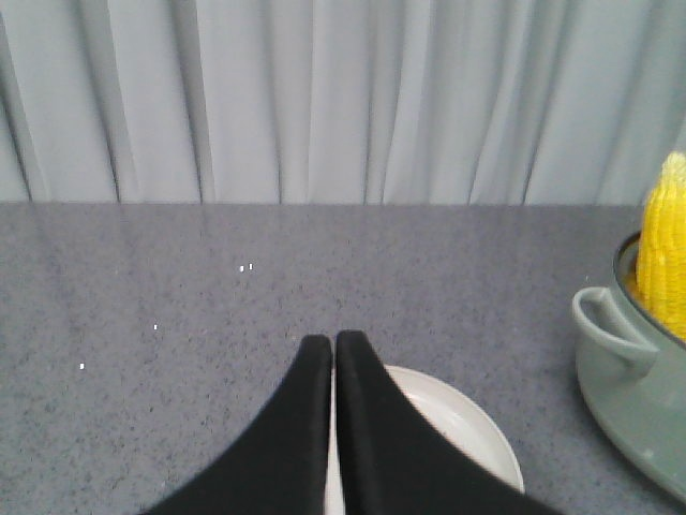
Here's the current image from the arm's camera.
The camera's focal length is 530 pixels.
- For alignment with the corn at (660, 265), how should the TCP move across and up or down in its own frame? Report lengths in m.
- 0.252 meters to the right / 0.096 meters down
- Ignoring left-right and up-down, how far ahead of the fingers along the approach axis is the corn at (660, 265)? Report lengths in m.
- 0.260 meters
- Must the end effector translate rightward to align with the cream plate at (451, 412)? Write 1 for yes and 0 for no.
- 1
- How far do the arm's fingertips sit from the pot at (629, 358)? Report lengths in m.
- 0.320 meters
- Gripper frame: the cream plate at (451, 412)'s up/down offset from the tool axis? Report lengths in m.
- 0.225 meters down
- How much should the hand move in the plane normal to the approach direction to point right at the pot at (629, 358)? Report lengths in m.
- 0.206 meters to the right / 0.139 meters down
